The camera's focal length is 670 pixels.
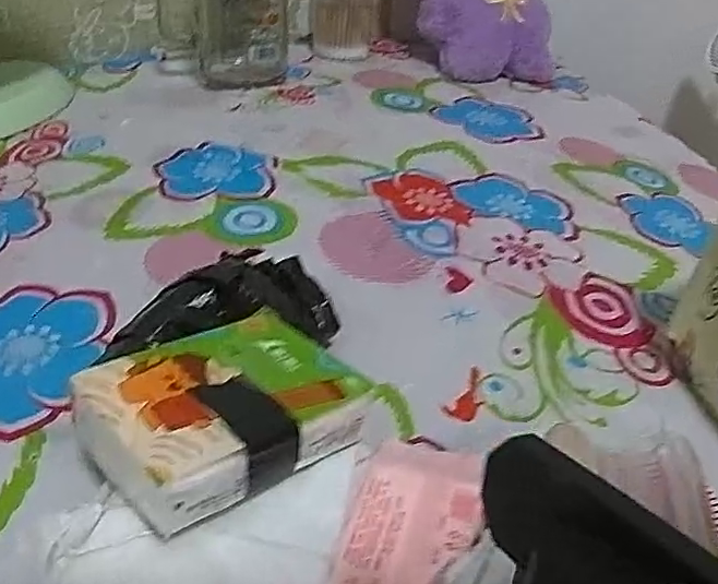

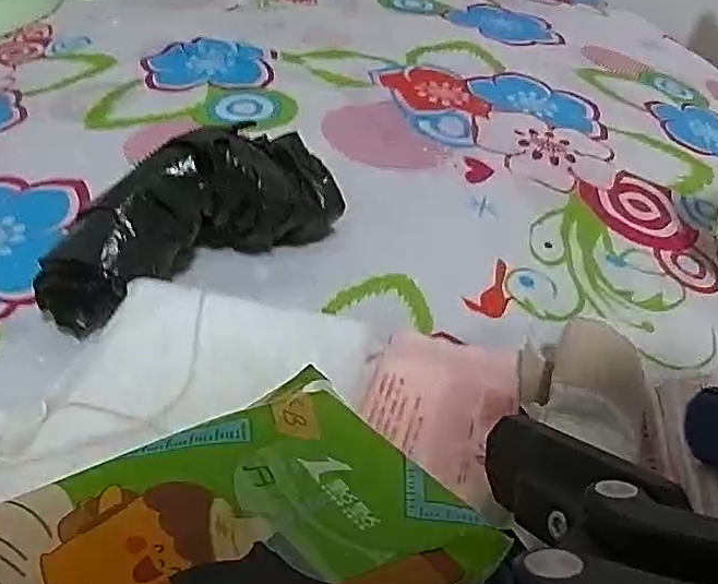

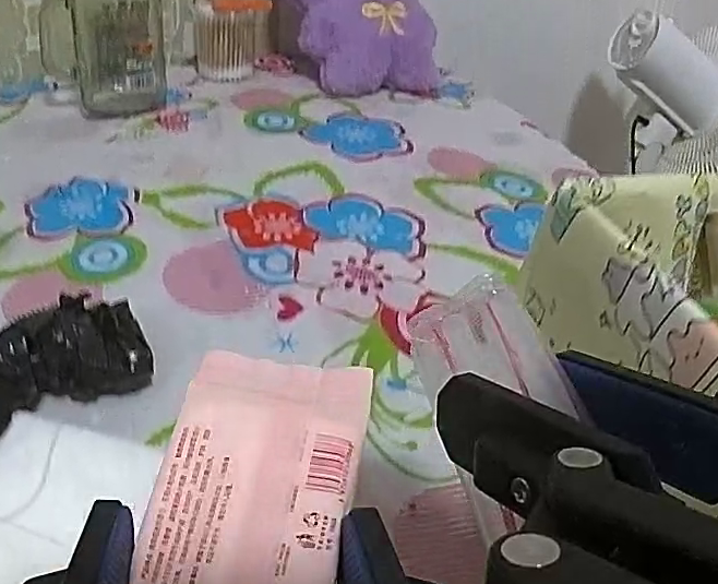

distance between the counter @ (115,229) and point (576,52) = 725 mm
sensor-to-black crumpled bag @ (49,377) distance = 248 mm
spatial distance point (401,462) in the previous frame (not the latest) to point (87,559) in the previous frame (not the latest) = 53 mm
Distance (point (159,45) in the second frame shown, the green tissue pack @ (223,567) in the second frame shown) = 354 mm
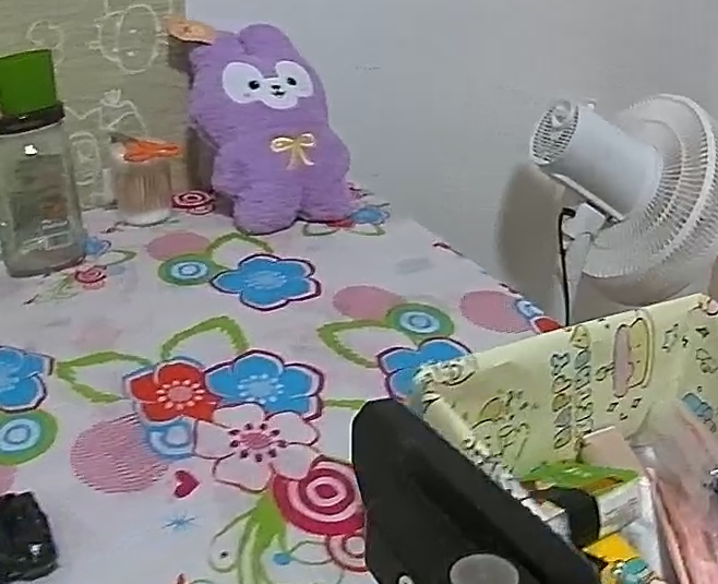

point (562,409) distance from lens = 300 mm
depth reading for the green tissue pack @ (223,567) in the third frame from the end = 84 mm
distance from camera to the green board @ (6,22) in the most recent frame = 543 mm
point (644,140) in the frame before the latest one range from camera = 782 mm
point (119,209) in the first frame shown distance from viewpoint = 350 mm
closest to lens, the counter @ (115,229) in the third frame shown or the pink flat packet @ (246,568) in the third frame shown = The pink flat packet
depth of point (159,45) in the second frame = 369 mm
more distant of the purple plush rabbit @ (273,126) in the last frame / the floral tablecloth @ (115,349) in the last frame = The purple plush rabbit
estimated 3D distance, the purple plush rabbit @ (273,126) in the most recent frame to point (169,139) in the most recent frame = 144 mm
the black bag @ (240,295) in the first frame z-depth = 234 mm
